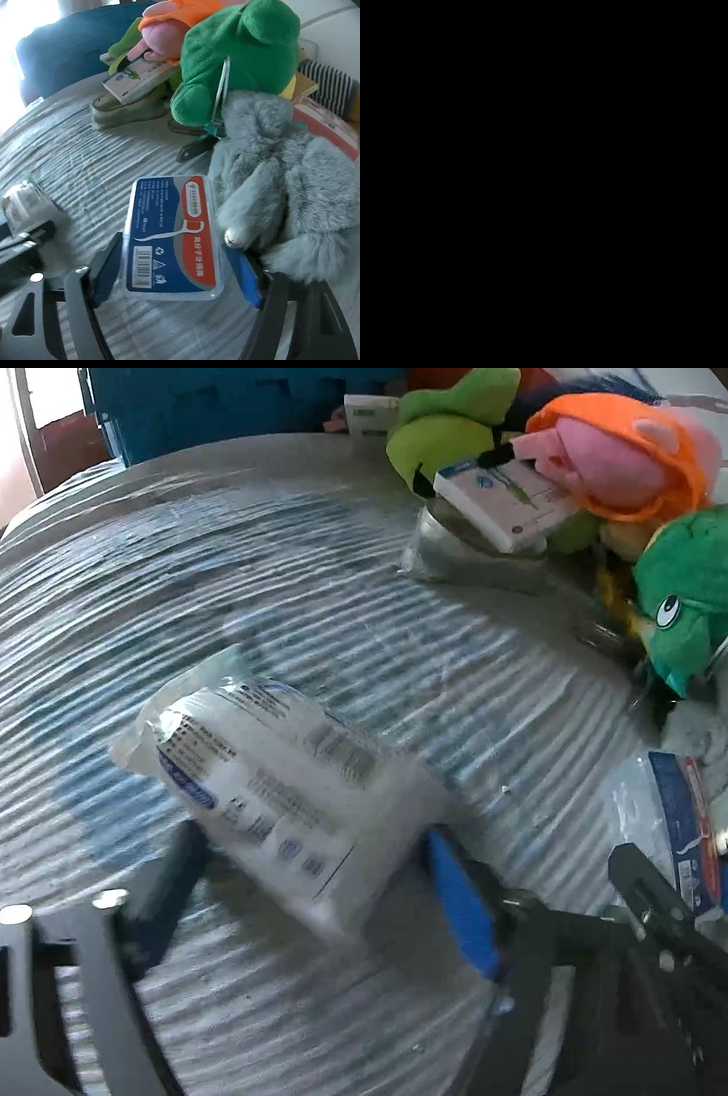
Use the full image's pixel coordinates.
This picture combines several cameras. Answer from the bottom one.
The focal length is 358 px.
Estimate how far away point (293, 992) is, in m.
0.091
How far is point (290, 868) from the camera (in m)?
0.096
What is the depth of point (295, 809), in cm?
10.1
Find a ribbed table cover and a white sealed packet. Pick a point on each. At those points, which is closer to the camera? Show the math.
Ribbed table cover: at (195, 570), depth: about 20.6 cm
White sealed packet: at (277, 780), depth: about 10.3 cm
Comparison: 10.3 < 20.6
Closer: white sealed packet
